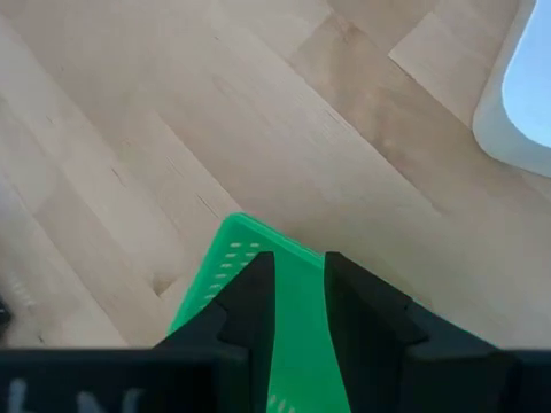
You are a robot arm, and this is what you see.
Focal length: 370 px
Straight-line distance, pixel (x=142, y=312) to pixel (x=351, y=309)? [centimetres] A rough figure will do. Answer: About 24 cm, straight-line.
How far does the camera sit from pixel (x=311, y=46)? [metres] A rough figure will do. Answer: Roughly 0.25 m from the viewpoint.
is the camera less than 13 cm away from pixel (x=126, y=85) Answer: No.
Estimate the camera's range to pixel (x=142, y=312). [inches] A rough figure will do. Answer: Close to 11 in.
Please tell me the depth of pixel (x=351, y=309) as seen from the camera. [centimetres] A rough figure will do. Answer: The depth is 8 cm.
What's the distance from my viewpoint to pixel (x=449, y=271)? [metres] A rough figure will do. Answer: The camera is 0.22 m from pixel (x=449, y=271).
